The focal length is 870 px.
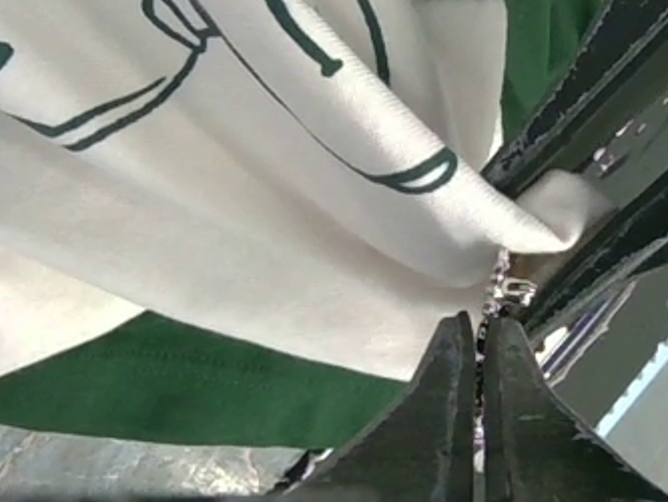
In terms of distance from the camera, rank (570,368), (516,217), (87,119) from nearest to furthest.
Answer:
(516,217) < (87,119) < (570,368)

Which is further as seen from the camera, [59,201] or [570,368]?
[570,368]

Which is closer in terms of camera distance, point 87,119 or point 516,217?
point 516,217

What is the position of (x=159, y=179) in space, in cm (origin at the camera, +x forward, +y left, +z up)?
(20.0, 3.7, 1.6)

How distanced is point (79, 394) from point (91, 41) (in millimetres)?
113

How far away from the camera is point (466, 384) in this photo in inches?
4.23

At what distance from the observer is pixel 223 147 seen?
195 mm

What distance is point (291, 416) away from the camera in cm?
30.6

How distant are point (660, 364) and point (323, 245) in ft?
0.899

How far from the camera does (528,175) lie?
0.478 feet

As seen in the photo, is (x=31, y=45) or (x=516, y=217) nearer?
(x=516, y=217)

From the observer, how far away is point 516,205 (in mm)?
149

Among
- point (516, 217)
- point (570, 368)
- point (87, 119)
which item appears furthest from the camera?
point (570, 368)

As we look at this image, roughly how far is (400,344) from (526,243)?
5.3 cm

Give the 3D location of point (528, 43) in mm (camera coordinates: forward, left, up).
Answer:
(262, -61, 65)

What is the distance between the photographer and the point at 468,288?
16.2 cm

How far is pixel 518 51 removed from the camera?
259 mm

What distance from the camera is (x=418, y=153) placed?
0.148m

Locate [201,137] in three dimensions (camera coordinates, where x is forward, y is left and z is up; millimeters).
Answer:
(196, 28, 25)

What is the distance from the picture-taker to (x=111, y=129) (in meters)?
0.196

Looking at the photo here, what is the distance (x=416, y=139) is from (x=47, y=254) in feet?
0.339

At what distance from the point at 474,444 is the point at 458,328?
41 mm
